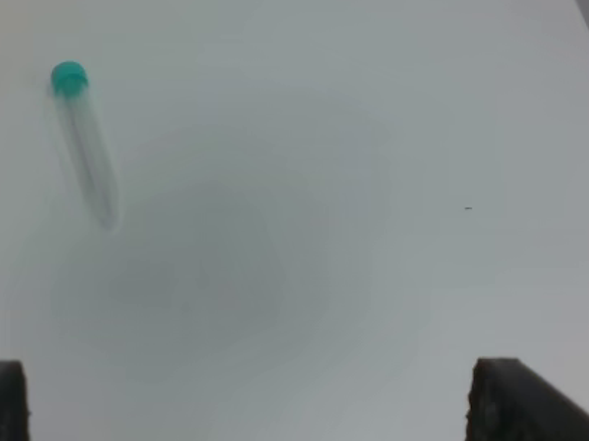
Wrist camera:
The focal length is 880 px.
**Question:** How far is the test tube laterally from where the fingertips are?
**Answer:** I'd say 2.7 inches left.

**Question:** how far till the fingertips are even with the test tube
**Answer:** 14.6 inches from the fingertips.

